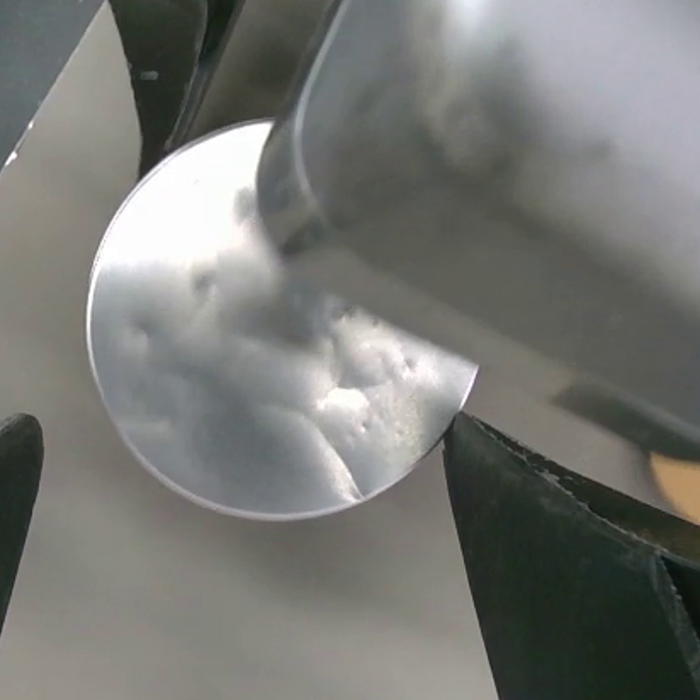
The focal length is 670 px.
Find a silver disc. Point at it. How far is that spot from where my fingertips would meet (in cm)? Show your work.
Where the fingertips would meet: at (239, 434), depth ≈ 14.9 cm
Silver disc: at (262, 396), depth ≈ 13.5 cm
Ahead = object depth − fingertip depth = 13.5 − 14.9 = -1.4 cm
Right of the fingertips ≈ 0.5 cm
Down from the fingertips ≈ -0.9 cm
Distance = √(ahead² + right² + down²) = √((-1.4)² + 0.5² + (-0.9)²) = 1.7 cm
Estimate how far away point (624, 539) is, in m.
0.084
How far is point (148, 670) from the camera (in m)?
0.218
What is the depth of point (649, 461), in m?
0.227
